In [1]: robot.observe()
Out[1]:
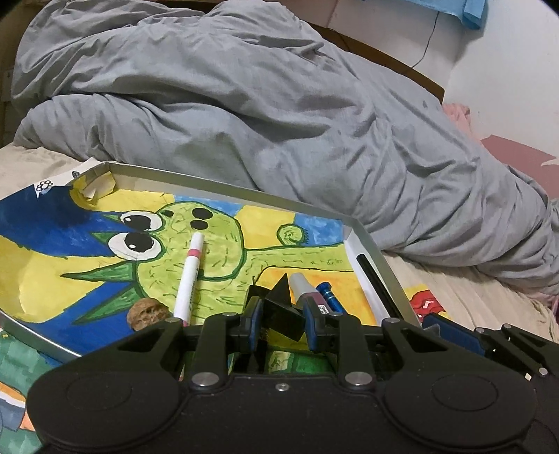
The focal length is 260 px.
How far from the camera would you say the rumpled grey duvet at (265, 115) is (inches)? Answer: 13.1
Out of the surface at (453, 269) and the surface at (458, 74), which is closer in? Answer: surface at (453, 269)
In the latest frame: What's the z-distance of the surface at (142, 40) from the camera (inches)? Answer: 11.7
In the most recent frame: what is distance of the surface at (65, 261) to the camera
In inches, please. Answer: 6.4
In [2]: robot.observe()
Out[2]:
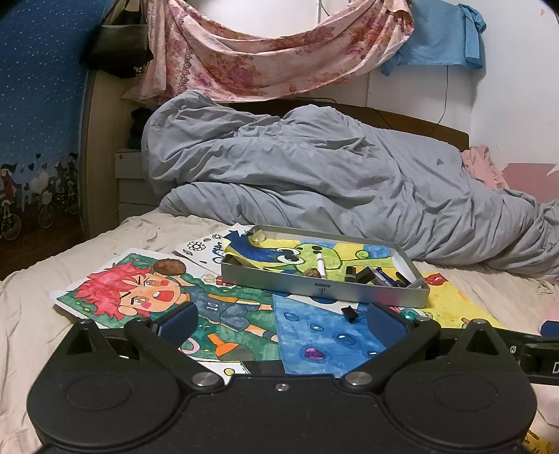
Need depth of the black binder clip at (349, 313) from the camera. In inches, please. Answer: 14.0
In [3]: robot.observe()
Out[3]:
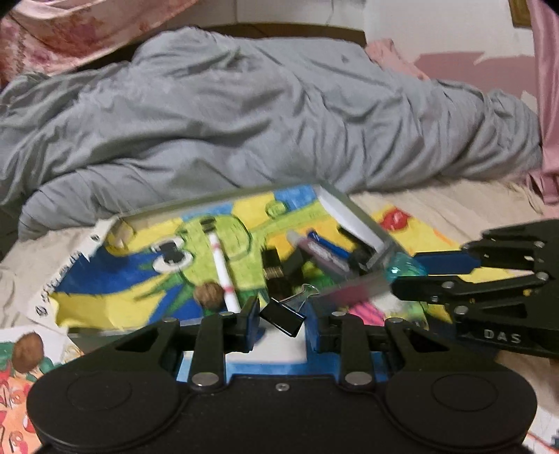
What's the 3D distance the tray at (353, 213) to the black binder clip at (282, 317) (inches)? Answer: 9.4
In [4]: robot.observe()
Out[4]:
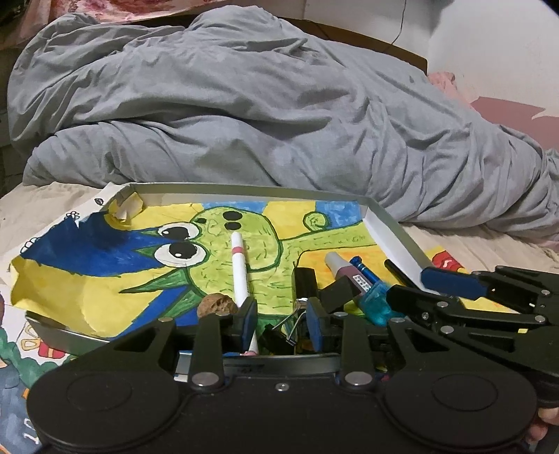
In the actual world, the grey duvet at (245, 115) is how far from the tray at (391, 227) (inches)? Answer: 10.4
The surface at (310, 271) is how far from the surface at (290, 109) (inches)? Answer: 10.9
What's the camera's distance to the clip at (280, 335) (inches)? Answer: 6.8
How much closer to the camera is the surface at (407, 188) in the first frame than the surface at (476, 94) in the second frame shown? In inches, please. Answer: 30.2
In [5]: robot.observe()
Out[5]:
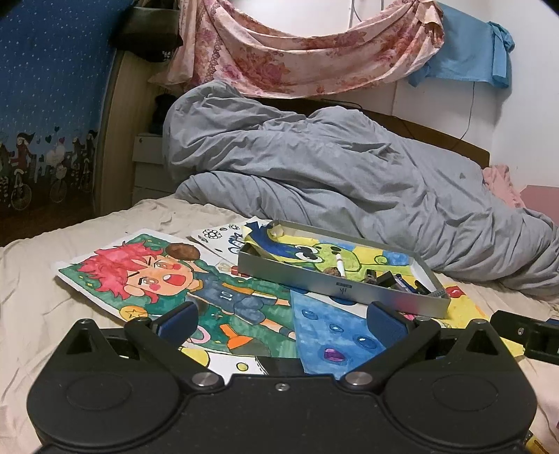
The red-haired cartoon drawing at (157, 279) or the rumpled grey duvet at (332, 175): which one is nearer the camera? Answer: red-haired cartoon drawing
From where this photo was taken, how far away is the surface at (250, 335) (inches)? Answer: 10.7
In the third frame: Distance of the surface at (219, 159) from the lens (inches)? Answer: 16.2
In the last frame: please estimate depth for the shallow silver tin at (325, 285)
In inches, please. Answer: 15.0
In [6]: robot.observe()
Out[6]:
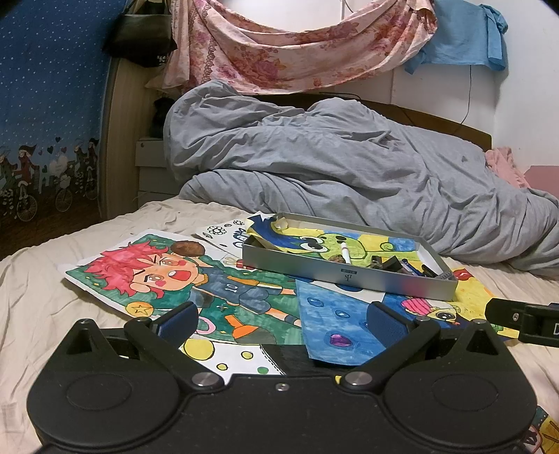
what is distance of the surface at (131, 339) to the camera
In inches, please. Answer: 3.0
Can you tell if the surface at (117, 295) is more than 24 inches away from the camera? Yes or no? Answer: No
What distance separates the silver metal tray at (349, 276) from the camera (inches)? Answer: 14.8
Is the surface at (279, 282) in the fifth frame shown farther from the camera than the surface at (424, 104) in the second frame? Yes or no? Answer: No
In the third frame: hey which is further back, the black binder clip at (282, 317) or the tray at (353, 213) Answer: tray
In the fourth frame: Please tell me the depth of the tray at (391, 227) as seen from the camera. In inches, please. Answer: 12.3
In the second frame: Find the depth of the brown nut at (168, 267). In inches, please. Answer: 17.3
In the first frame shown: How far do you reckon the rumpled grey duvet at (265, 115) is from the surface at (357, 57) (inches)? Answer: 22.0
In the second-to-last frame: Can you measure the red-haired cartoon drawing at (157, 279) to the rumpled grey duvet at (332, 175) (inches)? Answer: 19.9
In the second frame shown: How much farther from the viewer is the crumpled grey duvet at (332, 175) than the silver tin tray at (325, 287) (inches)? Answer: 11.2
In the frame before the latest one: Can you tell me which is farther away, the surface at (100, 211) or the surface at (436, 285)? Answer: surface at (100, 211)
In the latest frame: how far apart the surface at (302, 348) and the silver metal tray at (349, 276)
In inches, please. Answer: 6.5
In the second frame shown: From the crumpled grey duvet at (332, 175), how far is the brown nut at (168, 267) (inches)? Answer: 18.6
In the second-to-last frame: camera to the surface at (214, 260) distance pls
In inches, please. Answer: 17.0
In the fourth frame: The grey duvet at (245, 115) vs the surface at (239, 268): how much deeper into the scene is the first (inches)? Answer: 5.2
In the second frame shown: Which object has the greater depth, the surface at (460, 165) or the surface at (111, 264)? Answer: surface at (460, 165)
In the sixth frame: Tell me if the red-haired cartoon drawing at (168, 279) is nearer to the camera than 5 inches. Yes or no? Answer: No
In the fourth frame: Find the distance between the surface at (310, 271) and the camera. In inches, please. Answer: 8.9
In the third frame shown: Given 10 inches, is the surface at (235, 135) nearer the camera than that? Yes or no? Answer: No
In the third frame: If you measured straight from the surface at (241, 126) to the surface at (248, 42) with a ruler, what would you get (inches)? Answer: 19.7
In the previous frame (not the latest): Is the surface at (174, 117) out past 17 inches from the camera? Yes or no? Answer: Yes
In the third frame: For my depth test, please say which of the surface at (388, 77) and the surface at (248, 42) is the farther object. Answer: surface at (248, 42)
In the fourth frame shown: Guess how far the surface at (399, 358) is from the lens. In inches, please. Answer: 2.7
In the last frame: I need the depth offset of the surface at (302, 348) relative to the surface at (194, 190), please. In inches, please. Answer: -21.0
